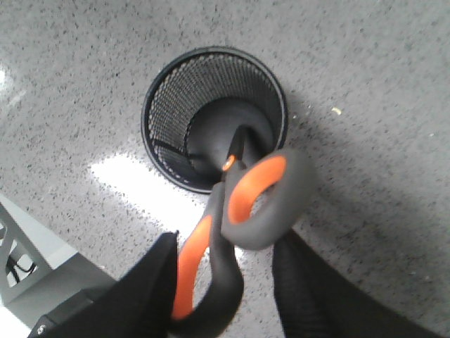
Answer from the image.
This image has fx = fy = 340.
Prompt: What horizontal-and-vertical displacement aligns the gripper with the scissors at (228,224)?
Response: left: 1 mm / up: 19 mm

